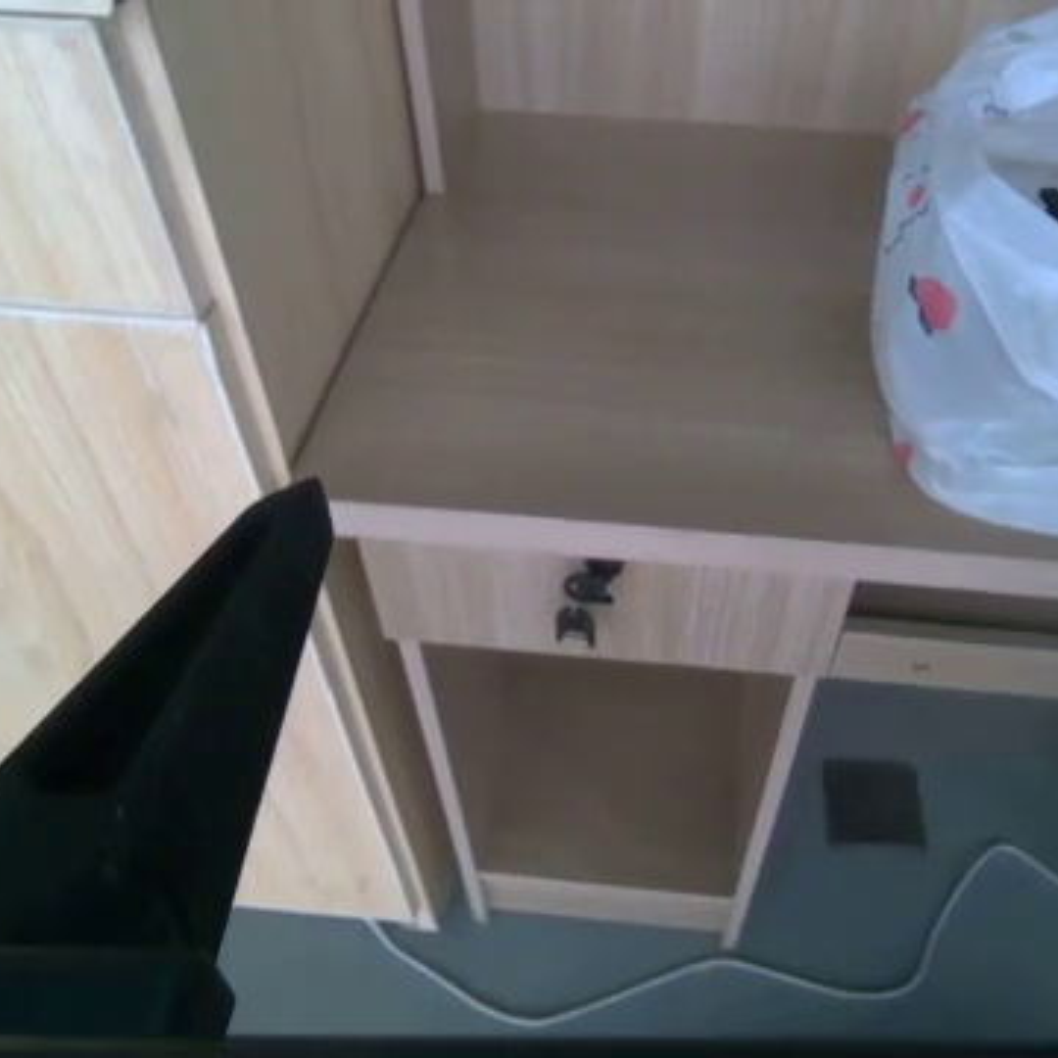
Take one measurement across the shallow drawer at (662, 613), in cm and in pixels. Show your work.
Real size ≈ 28.3 cm
Edges: (374, 591), (839, 628)
Apparent size = √((839 − 374)² + (628 − 591)²) = 466 px
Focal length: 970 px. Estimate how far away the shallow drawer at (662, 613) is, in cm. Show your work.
Distance from the camera = focal length × real size ÷ apparent size = 970 × 28.3 ÷ 466 = 58.9 cm
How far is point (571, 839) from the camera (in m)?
0.981
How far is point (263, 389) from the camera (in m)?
0.489
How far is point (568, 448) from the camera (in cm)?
55.1
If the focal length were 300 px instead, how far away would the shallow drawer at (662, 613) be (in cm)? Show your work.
Distance from the camera = focal length × real size ÷ apparent size = 300 × 28.3 ÷ 466 = 18.2 cm
